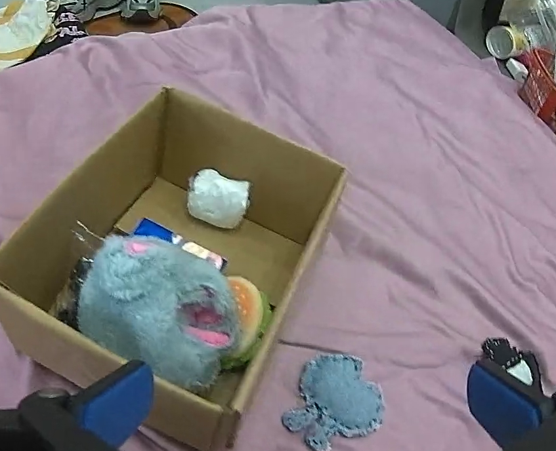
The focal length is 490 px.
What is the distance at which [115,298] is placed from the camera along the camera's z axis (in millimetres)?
229

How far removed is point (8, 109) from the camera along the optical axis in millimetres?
391

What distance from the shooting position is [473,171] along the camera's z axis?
494 millimetres

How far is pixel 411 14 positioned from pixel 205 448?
65.8 cm

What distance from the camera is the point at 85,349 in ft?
0.684

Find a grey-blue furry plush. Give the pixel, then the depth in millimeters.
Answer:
(155, 302), 230 millimeters

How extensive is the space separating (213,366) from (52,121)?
274 millimetres

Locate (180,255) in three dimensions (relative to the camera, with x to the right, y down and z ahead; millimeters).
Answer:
(-50, 15, 245)

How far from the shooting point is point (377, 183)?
0.446 m

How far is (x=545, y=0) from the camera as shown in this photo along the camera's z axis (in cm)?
67.4

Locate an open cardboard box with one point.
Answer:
(312, 231)

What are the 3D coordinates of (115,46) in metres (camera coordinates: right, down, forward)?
(-0.168, -0.185, 0.460)

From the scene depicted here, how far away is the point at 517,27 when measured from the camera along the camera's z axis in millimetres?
736

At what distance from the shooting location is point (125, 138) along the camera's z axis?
12.17 inches

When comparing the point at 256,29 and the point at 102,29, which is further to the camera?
the point at 102,29

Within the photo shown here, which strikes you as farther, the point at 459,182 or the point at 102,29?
the point at 102,29

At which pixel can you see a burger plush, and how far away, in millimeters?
(249, 310), 291 millimeters

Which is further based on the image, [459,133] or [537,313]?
[459,133]

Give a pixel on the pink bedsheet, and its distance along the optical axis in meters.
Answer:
(449, 205), 0.451 meters

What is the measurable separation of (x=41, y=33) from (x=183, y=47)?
1.972 ft

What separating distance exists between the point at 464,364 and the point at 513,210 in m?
0.208
